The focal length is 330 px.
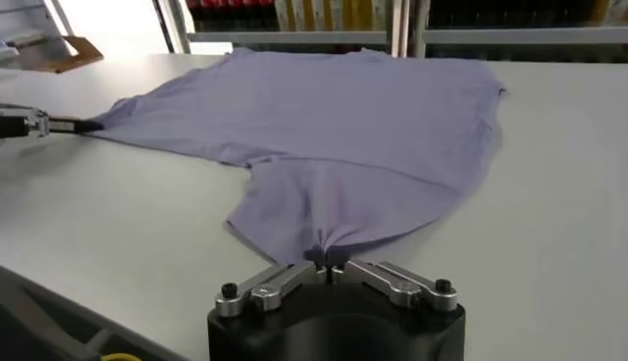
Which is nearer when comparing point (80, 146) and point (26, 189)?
point (26, 189)

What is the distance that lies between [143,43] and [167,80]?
6.968ft

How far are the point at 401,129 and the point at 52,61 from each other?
10.943 feet

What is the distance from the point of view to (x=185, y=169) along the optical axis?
14.94 inches

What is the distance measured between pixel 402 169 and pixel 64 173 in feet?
1.336

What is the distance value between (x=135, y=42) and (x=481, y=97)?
266.5 cm

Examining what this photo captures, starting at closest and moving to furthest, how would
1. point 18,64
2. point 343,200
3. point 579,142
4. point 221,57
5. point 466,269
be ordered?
point 466,269 < point 343,200 < point 579,142 < point 221,57 < point 18,64

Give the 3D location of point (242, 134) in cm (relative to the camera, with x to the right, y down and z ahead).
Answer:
(-9.7, -6.5, 42.4)

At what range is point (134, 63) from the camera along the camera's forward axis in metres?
0.796

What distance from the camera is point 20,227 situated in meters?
0.319

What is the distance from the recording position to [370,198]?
0.296 meters

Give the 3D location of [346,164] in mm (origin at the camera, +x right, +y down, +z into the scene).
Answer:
(31, -21, 345)

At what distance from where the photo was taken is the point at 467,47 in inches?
45.58

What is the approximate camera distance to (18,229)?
1.038 ft

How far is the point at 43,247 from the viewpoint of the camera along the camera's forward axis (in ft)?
0.961

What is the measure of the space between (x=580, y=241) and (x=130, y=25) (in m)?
2.840

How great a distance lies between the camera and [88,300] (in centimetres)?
24.4

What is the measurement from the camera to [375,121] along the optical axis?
421 mm

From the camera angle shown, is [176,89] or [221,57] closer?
[176,89]

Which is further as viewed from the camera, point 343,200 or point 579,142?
point 579,142

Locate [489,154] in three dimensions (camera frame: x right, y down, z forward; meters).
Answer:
(0.181, -0.032, 0.341)

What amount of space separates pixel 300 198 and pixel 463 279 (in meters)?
0.150

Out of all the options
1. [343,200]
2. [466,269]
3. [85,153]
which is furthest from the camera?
[85,153]
